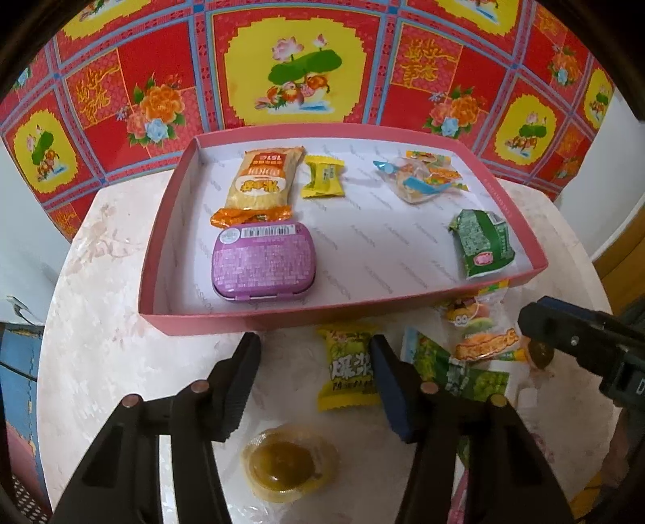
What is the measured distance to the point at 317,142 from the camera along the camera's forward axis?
0.210 m

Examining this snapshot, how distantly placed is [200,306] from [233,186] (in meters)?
0.083

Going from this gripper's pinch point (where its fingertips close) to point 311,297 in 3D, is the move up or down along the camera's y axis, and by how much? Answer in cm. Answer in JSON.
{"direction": "up", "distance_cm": 2.2}

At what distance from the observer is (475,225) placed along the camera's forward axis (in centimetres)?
15.2

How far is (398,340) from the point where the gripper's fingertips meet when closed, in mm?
49

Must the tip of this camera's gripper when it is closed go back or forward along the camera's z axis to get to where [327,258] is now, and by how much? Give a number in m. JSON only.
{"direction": "forward", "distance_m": 0.024}

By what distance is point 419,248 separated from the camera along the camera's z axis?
0.165m

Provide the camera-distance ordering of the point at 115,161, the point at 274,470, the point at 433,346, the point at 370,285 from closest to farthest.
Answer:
the point at 274,470, the point at 433,346, the point at 370,285, the point at 115,161

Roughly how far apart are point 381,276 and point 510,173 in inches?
12.01

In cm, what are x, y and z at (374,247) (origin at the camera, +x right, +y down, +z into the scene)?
(4.2, -1.8, 16.3)

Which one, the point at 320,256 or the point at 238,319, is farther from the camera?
the point at 320,256

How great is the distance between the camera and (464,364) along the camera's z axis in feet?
0.363

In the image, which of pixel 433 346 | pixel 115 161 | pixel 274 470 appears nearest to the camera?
pixel 274 470

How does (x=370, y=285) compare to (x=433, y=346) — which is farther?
(x=370, y=285)

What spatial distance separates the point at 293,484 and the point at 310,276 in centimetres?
10.6

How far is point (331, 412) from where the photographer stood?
0.110 meters

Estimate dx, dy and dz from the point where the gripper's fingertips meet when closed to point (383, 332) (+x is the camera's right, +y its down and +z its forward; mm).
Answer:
(40, -2, 3)

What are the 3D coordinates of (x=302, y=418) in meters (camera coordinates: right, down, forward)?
(-0.005, 0.071, 0.107)

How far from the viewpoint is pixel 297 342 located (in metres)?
0.128

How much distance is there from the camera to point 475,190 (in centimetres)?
20.9

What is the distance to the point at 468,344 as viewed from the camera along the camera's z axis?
11.6 centimetres

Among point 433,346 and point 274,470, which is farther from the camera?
point 433,346

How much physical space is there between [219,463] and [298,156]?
0.226m

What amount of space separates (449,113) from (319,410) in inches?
11.18

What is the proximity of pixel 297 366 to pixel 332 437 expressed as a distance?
42 mm

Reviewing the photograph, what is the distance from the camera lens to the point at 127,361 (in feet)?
0.361

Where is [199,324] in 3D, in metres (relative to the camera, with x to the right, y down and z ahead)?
(-0.053, 0.024, 0.107)
